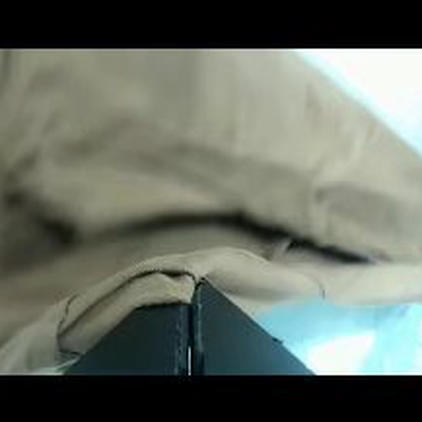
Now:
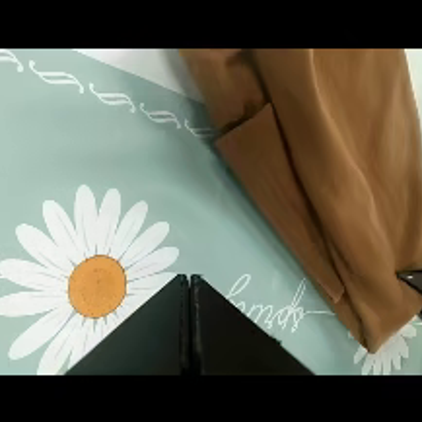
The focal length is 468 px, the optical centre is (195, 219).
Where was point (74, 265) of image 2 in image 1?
out of view
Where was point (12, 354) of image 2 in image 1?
out of view
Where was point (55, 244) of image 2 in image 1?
out of view
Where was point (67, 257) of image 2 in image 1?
out of view
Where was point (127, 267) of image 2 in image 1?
out of view
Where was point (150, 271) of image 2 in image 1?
out of view
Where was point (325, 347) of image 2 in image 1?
out of view
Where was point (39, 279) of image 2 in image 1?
out of view
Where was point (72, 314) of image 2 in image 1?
out of view
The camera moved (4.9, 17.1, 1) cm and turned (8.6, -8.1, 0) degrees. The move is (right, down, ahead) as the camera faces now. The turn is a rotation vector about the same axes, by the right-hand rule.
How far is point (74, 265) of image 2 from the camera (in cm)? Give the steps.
Match in image 1: out of view, so can't triangulate
Estimated depth ≈ 27.0 cm
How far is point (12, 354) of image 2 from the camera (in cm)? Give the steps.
Match in image 1: out of view, so can't triangulate
Estimated depth ≈ 25.1 cm
